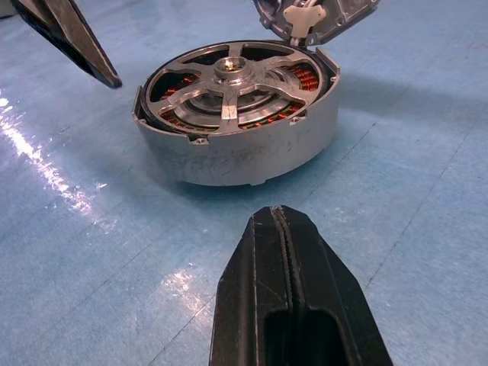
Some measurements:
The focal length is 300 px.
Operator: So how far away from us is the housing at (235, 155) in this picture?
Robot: Roughly 12.1 cm.
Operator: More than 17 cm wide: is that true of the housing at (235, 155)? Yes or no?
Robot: No.
